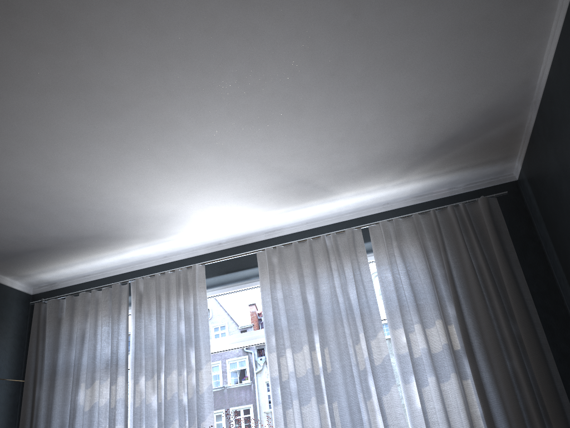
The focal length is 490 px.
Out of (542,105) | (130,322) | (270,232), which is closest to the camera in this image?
(542,105)

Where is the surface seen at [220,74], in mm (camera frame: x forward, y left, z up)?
(2449, 319, 731)

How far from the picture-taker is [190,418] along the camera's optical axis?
345 centimetres

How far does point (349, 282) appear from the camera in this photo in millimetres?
3611

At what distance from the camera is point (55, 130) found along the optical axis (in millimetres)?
2668

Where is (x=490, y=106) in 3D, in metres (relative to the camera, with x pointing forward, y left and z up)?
(2.96, -1.23, 0.69)

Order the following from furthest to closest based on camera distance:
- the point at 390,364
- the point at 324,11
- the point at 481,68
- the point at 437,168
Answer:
the point at 437,168 > the point at 390,364 > the point at 481,68 > the point at 324,11

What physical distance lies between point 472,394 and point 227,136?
217cm

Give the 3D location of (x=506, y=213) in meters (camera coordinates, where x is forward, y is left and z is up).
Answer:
(3.65, -1.64, 0.06)

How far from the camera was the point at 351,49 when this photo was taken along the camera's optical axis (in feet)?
7.92

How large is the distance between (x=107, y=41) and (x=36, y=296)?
316 centimetres

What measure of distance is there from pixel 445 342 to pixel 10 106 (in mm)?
2896

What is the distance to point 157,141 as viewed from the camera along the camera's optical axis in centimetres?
286

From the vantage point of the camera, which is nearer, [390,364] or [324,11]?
[324,11]

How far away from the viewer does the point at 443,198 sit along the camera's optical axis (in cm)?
383

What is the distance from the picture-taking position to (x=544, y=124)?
291cm

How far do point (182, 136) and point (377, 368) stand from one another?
6.32ft

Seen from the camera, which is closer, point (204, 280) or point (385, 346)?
point (385, 346)

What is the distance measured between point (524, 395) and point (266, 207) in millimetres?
2102

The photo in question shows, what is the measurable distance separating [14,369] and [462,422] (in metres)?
3.56

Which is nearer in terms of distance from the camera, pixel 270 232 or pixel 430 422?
pixel 430 422

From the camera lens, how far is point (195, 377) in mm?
3635

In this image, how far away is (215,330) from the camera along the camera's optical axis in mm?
4142
